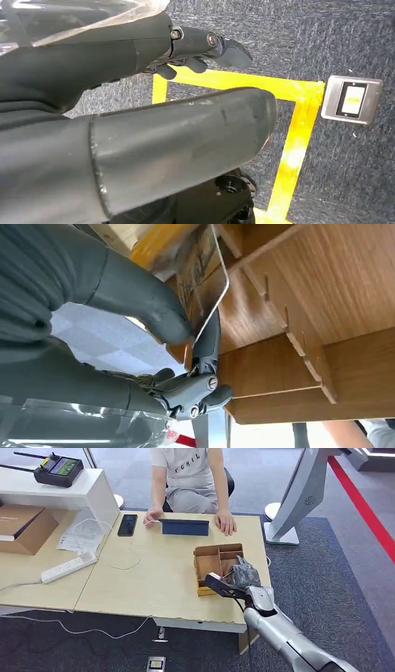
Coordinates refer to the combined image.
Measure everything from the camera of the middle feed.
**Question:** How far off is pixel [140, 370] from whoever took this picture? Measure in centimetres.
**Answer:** 273.4 centimetres.

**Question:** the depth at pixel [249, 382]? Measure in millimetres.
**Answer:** Pixel [249, 382] sits about 224 millimetres away.

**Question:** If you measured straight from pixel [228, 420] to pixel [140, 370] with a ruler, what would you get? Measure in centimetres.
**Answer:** Best guess: 160.2 centimetres.

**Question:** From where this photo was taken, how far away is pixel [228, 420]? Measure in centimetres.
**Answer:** It's roughly 145.2 centimetres from the lens.

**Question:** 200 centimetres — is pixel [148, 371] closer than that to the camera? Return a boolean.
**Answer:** False

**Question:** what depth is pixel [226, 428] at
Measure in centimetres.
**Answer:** 137.4 centimetres, roughly.

